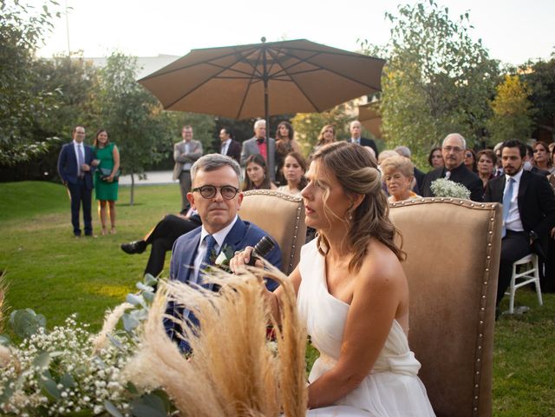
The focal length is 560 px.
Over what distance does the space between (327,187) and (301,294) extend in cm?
55

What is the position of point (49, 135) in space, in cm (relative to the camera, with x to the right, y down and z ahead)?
(-1180, -380, 2925)

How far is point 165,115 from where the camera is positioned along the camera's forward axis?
2342 centimetres

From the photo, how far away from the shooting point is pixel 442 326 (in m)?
2.50

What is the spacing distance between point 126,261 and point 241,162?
275cm

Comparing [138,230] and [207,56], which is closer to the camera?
[207,56]

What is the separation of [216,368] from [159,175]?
42.8 metres

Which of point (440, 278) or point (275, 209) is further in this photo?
point (275, 209)

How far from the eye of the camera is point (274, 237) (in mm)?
3725

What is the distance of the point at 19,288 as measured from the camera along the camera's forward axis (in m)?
7.85

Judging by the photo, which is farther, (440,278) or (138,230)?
(138,230)

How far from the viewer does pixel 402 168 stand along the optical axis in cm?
632

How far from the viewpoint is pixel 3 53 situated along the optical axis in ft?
24.4

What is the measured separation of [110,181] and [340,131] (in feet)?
74.5

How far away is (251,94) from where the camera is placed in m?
9.49

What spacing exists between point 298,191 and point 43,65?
26221mm

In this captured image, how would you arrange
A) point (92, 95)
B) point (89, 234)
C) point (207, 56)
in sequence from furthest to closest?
1. point (92, 95)
2. point (89, 234)
3. point (207, 56)

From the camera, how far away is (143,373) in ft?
3.86

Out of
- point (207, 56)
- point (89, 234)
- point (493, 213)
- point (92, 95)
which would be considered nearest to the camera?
point (493, 213)

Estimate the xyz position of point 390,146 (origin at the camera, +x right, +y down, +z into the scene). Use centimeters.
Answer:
(319, -175, 1589)

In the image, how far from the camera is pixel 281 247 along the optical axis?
367 cm

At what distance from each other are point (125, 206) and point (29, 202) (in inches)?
143

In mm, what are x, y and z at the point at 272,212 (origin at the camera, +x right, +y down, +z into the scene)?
(-32, 26, 3799)
